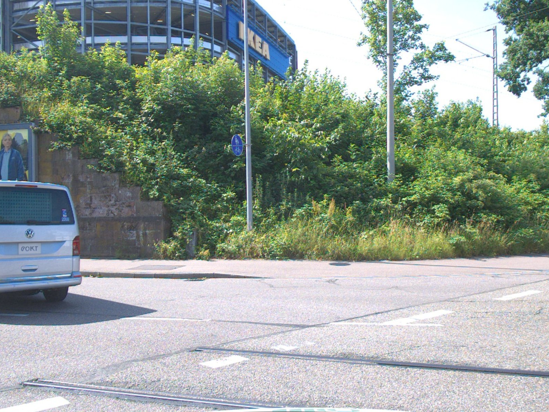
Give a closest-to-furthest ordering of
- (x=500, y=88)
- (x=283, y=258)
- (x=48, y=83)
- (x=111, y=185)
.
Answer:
(x=283, y=258) < (x=111, y=185) < (x=48, y=83) < (x=500, y=88)

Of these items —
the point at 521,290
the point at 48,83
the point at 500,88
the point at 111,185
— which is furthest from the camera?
the point at 500,88

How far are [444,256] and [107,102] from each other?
13.5 meters

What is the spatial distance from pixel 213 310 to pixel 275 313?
1.07 meters

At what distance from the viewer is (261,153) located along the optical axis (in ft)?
65.0

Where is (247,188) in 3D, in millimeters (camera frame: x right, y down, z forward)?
(-940, -589, 19233)

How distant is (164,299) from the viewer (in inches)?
387

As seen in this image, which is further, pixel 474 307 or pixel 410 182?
pixel 410 182

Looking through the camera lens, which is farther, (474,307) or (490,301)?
(490,301)

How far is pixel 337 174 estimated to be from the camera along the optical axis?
19.5 meters

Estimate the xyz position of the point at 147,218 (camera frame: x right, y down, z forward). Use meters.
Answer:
(-3.89, 0.37, 17.03)

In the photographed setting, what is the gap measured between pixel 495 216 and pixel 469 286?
28.9 ft

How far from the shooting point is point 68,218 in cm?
861

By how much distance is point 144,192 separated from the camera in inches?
683

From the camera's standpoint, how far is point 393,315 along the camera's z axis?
26.4 feet

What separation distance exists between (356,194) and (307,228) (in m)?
2.89

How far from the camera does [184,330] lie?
7017 mm

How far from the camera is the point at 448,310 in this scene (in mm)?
8336

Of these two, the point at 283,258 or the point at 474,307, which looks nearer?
the point at 474,307

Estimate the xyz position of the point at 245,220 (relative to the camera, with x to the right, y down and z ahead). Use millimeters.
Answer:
(-928, 427, 17548)

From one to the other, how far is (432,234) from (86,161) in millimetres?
11182

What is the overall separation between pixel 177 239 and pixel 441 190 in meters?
9.08

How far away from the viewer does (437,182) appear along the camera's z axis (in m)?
19.0
